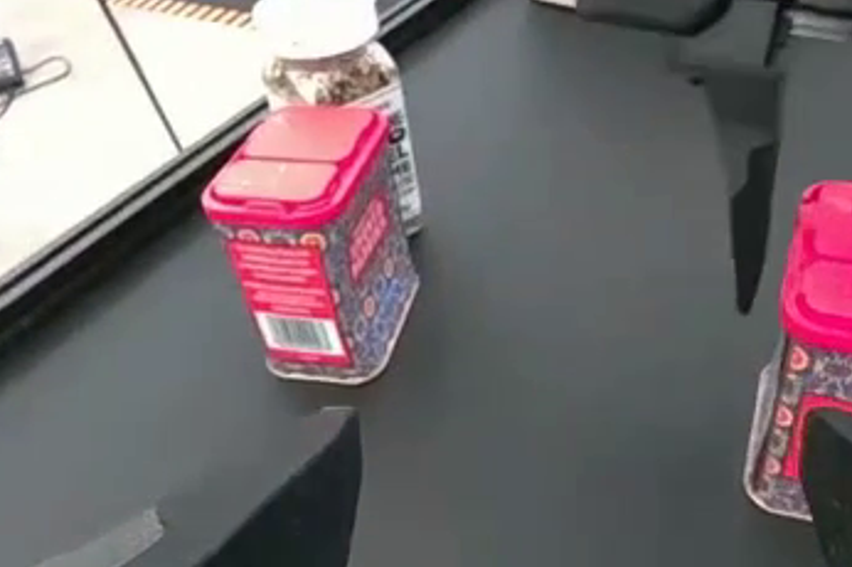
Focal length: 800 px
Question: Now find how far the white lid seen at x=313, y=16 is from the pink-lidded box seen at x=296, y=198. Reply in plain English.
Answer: As the crow flies, the pink-lidded box seen at x=296, y=198 to the white lid seen at x=313, y=16 is 0.093 m.

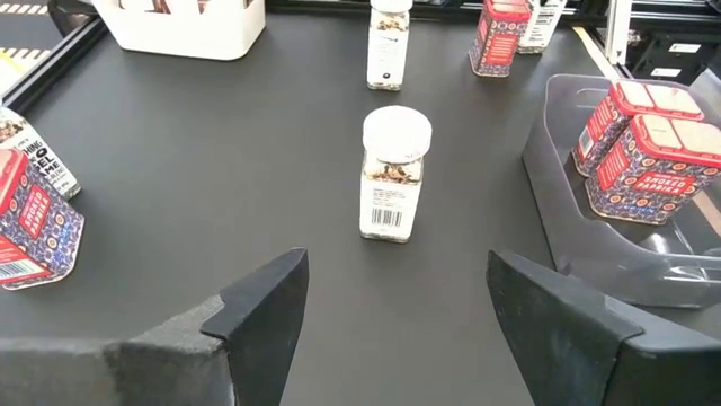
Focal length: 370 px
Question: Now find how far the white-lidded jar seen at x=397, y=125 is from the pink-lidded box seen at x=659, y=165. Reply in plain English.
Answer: As the crow flies, the pink-lidded box seen at x=659, y=165 to the white-lidded jar seen at x=397, y=125 is 0.208 m.

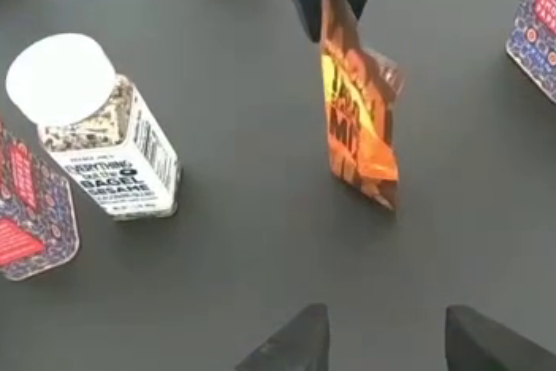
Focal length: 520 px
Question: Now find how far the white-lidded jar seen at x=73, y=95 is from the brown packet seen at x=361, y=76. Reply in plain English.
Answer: As the crow flies, the brown packet seen at x=361, y=76 to the white-lidded jar seen at x=73, y=95 is 0.126 m.

